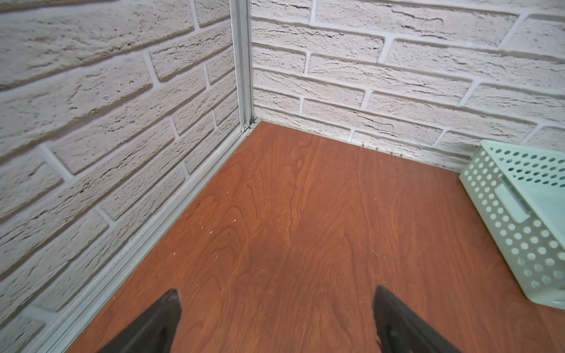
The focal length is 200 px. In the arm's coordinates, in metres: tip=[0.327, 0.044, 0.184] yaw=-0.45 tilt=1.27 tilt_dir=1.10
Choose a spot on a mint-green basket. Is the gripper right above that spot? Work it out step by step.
Mint-green basket: pixel (513, 191)
Going straight down, the gripper lands at: (270, 351)
Gap right in the image ≈ 0.362 m
Gap up in the image ≈ 0.169 m
Image right, in the arm's axes = (cos(yaw), sin(yaw)) = (cos(-0.45), sin(-0.45)) = (0.900, -0.435)
Image up, in the arm's axes = (-sin(yaw), cos(yaw)) = (0.435, 0.900)
Move = gap right * image right + gap up * image up = 0.362 * (0.900, -0.435) + 0.169 * (0.435, 0.900) = (0.399, -0.005) m
Target = tip + move = (0.327, 0.044) + (0.399, -0.005) = (0.726, 0.039) m
Length of the move = sqrt(0.399^2 + (-0.005)^2) = 0.399 m
Lined up (within 0.02 m)? 0.399 >= 0.02, so no
